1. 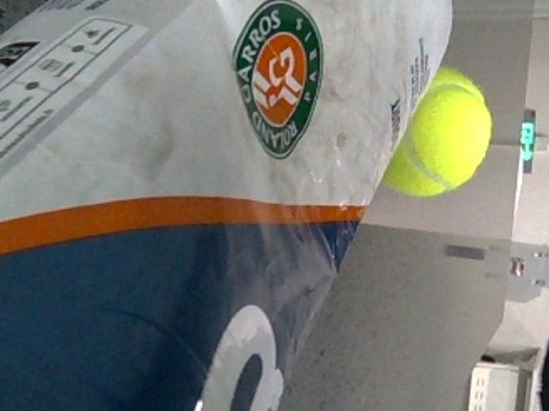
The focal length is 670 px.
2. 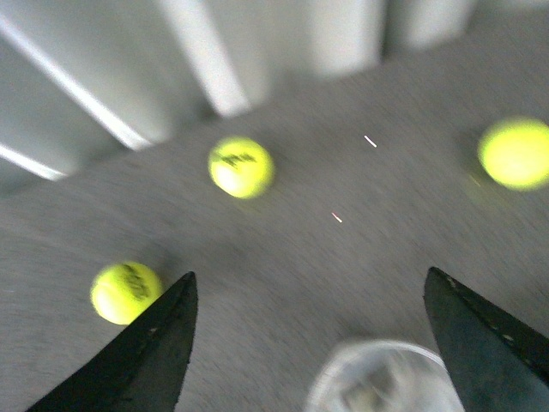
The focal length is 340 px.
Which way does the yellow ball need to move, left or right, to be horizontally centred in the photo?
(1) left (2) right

2

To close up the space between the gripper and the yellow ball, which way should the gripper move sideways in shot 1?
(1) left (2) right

2

